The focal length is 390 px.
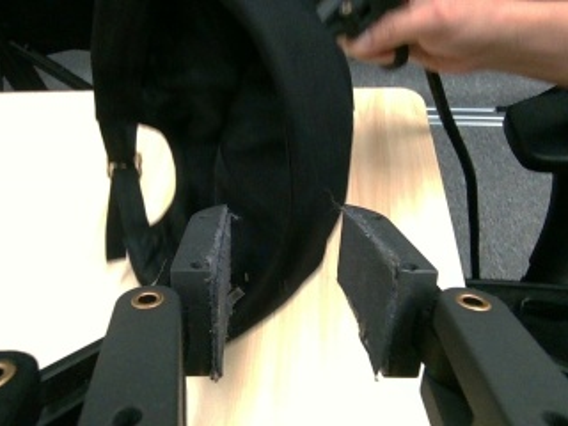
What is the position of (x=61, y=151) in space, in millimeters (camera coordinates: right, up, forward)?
(-238, 66, 390)

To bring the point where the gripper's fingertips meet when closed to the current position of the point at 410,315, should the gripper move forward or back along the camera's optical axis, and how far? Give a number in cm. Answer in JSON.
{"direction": "back", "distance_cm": 3.5}

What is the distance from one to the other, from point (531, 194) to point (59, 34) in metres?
1.591

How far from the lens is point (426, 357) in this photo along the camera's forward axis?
2.99 inches

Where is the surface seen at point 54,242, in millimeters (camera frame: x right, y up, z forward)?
(-202, -26, 320)

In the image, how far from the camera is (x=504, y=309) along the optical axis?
69mm

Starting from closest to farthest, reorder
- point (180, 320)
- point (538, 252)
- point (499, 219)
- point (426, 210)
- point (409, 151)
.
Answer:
1. point (180, 320)
2. point (426, 210)
3. point (409, 151)
4. point (538, 252)
5. point (499, 219)

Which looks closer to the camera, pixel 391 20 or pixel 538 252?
pixel 391 20

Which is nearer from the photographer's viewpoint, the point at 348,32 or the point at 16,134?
the point at 348,32

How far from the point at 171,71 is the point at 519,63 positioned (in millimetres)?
247

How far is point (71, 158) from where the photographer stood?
1.256 ft

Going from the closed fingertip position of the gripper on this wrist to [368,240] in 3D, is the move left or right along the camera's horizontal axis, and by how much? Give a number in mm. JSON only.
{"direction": "right", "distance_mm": 18}

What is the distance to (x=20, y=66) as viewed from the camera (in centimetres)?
123.7

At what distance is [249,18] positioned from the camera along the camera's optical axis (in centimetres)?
13.3

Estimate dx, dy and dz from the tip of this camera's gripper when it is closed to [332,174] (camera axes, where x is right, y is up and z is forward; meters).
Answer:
(0.018, 0.021, 0.040)

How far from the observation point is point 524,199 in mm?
1140

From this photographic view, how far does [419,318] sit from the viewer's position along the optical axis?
0.078 m

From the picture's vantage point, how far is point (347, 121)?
15.6 cm

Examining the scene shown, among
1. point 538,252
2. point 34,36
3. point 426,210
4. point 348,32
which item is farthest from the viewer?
point 34,36

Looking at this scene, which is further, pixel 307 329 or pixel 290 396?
pixel 307 329

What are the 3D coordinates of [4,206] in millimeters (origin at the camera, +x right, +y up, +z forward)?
(-269, 6, 346)

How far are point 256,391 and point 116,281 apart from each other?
14.0cm

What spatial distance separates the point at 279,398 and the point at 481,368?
217mm

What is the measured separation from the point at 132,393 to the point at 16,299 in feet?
1.026

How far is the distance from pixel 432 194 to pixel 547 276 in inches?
11.18

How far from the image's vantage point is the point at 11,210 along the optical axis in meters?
0.343

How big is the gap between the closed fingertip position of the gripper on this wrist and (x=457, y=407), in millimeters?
60
